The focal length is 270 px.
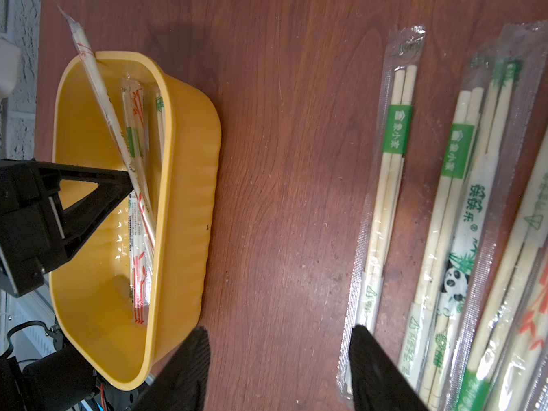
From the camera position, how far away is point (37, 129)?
0.43 metres

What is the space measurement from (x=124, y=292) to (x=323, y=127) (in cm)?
28.4

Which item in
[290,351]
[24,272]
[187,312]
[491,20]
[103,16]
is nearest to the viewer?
[491,20]

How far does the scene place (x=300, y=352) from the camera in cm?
21.1

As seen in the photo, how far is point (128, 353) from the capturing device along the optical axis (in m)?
0.26

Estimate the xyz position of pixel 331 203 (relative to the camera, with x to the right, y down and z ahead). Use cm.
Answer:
(4.0, -0.2, 18.6)

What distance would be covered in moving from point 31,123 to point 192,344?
1.991ft

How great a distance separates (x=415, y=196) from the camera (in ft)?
0.52

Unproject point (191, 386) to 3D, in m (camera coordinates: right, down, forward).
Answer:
(-0.020, 0.041, 0.071)

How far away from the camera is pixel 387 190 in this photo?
16.3 centimetres

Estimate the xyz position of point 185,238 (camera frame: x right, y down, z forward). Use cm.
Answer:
(-6.7, 2.3, 21.3)

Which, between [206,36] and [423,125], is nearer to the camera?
[423,125]

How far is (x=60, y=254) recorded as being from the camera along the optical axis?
0.642 feet

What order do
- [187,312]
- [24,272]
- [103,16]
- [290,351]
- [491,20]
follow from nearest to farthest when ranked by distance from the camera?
1. [491,20]
2. [24,272]
3. [290,351]
4. [187,312]
5. [103,16]

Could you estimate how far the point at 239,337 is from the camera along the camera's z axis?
0.24 m

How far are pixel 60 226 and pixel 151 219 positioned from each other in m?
0.07

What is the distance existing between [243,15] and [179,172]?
0.12m

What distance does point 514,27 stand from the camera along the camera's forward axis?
12.6 centimetres

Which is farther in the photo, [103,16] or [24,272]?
[103,16]

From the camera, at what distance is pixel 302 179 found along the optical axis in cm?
19.5

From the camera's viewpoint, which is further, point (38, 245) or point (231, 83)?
point (231, 83)

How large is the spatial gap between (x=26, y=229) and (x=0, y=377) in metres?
0.23

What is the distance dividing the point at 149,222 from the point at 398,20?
9.71 inches
